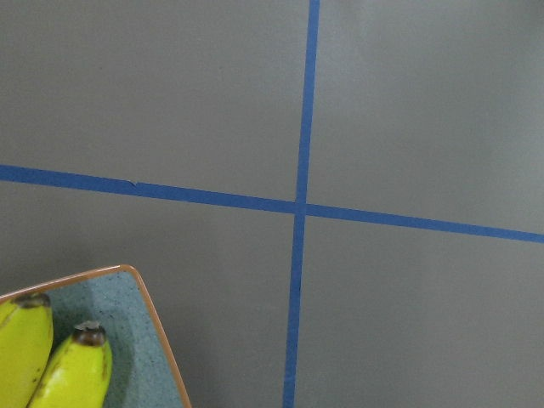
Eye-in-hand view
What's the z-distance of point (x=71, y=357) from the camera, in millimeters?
196 mm
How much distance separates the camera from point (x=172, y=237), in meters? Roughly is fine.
0.29 m
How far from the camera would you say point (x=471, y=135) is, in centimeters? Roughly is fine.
42 cm
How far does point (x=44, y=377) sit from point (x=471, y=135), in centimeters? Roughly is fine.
42 cm
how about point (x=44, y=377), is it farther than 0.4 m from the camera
Nope
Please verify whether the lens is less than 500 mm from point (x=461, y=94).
Yep
